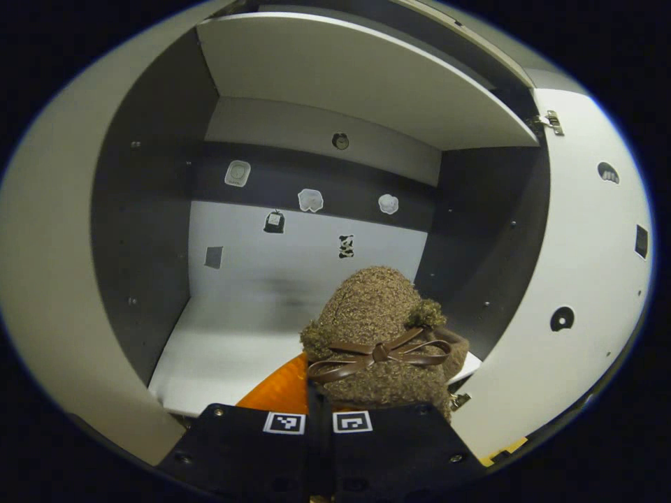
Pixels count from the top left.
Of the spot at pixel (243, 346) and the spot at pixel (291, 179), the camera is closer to the spot at pixel (243, 346).
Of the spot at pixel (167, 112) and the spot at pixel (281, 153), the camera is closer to the spot at pixel (167, 112).
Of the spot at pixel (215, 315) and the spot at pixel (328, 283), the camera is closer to the spot at pixel (215, 315).
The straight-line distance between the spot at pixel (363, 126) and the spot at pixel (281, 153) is 17.5 cm.
